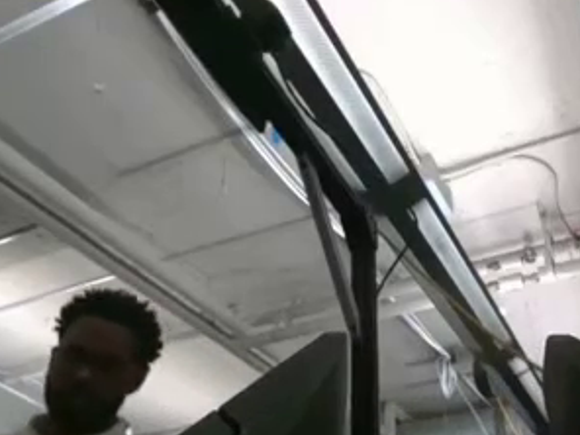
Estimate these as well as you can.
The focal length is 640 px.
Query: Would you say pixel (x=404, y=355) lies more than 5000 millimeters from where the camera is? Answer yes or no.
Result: no
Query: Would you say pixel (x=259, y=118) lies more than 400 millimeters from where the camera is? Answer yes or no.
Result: yes
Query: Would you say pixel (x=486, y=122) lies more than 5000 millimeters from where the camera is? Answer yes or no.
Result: no
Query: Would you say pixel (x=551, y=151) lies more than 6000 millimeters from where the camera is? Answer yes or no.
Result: no
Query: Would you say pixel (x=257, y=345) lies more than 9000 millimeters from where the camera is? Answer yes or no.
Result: no
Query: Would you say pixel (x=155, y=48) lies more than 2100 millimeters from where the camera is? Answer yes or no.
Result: yes
